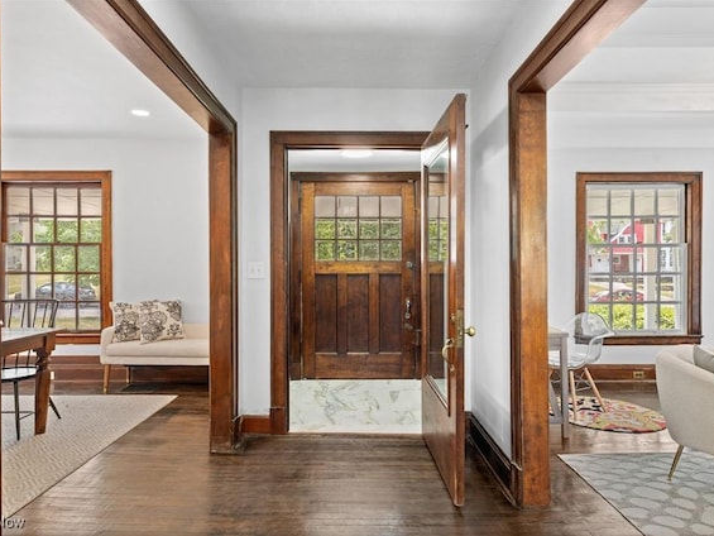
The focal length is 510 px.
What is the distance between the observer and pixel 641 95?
4031mm

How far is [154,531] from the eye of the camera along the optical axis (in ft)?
7.51

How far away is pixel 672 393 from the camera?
9.34ft

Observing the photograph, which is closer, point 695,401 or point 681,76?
point 695,401

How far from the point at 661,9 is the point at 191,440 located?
3728mm

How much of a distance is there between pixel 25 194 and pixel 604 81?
5.67 m

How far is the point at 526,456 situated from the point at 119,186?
186 inches

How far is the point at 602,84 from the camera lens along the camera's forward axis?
3866 millimetres

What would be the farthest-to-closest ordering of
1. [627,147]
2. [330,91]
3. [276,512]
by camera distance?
1. [627,147]
2. [330,91]
3. [276,512]

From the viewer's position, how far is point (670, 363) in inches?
113

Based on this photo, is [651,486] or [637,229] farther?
[637,229]

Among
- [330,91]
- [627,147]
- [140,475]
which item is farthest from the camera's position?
[627,147]

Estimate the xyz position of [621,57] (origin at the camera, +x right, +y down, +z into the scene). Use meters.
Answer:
(1.71, -1.37, 3.32)

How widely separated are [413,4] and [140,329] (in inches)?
156

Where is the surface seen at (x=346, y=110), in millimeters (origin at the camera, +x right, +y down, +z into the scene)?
(-73, -1126, 3664)

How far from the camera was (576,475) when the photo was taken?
291cm

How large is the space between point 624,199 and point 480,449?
331cm

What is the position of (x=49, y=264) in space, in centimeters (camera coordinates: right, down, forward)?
(-330, -3, 551)

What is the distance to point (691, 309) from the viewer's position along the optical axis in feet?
16.5

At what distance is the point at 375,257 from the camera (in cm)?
550

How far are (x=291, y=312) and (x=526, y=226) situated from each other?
3377mm

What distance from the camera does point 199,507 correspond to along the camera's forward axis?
251 cm

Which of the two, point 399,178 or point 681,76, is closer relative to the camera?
point 681,76
